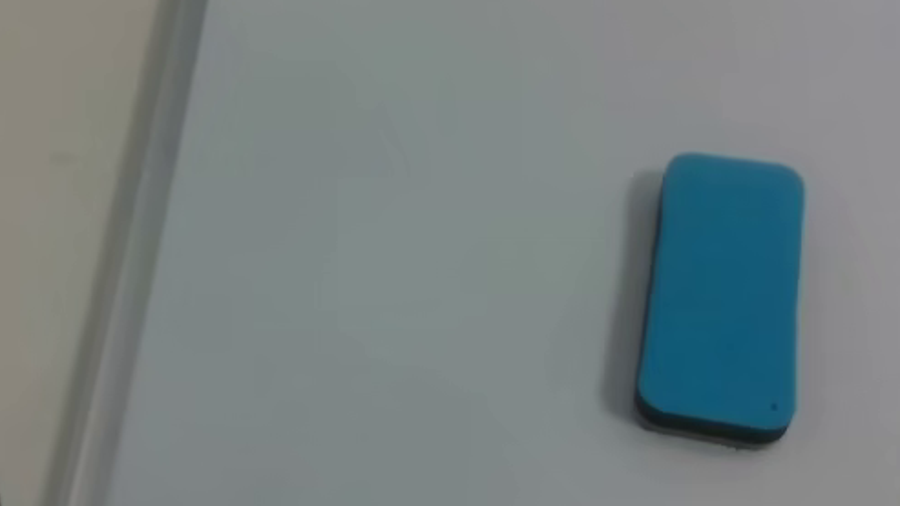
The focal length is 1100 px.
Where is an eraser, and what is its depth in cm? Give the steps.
Position in the image: (722, 295)
Opposite edges: (710, 438), (744, 159)
Size in the image = √((744 - 710)² + (438 - 159)²) = 281 px
Real size ≈ 10.7 cm
Distance = focal length × real size / size in the image = 1100 × 10.7 / 281 = 41.9 cm
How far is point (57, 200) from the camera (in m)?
0.443
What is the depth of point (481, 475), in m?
0.390
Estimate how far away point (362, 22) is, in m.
0.467
